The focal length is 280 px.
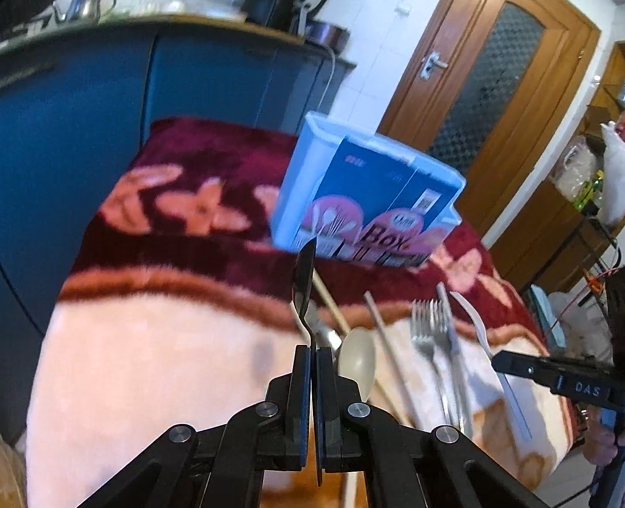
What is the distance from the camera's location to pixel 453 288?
12.05 inches

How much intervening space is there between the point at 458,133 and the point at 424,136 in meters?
0.190

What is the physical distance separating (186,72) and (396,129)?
118.7cm

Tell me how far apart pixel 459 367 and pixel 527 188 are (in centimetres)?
151.9

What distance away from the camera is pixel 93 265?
0.173m

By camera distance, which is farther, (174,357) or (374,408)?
(174,357)

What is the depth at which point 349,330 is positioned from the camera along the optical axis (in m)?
0.206

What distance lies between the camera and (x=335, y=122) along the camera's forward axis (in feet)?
0.792

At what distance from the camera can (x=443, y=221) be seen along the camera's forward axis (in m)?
0.265

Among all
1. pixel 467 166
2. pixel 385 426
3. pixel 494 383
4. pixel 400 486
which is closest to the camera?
pixel 400 486

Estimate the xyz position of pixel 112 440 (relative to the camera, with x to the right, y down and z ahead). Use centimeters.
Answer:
(-11.3, 9.9, 9.9)

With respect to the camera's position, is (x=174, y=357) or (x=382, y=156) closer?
(x=174, y=357)

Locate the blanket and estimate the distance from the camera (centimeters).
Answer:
(150, 361), 14.3 centimeters

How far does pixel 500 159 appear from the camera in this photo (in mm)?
1217

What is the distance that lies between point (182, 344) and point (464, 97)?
1.578m

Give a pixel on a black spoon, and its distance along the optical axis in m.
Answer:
(303, 284), 0.126 m

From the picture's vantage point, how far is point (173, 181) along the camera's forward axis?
28.1 cm

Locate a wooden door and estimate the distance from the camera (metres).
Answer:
(490, 84), 1.033 metres

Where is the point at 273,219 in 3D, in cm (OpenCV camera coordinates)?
(-4.0, -3.6, 28.5)

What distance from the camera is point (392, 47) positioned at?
3.767 feet
